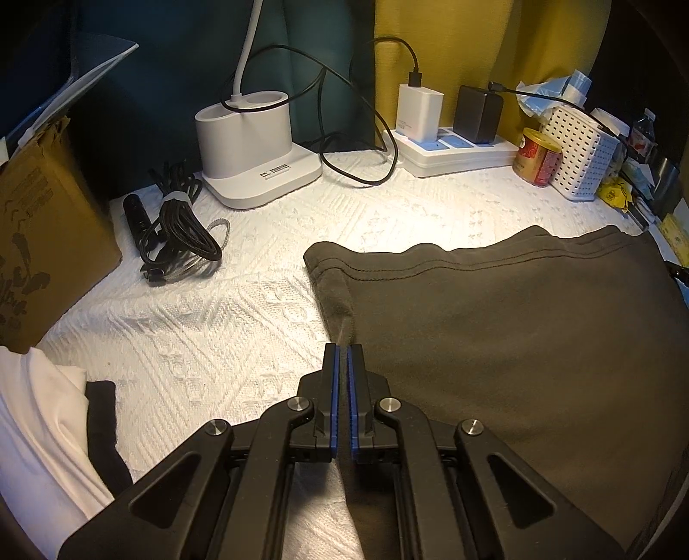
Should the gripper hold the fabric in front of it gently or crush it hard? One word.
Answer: Gently
So how far away from us is the white textured table cover near (215,310) in this picture?
Answer: Approximately 139 mm.
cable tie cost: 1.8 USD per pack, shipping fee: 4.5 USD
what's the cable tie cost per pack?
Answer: The cable ties cost 1.8 USD per pack.
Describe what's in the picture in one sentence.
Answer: A black two-jaw gripper is over a dark piece of fabric on a white textured cloth, with a white lamp base, cables, chargers, a cardboard box and a small basket around it.
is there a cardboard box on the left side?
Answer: Yes, at the left edge.
What's the z-distance of the power strip near (452,150) from the camera?
Answer: The power strip near (452,150) sits about 231 mm away.
Not the pixel distance, the real one: how far is the power strip near (452,150) from the white textured table cover near (215,310)?
Answer: 258 mm
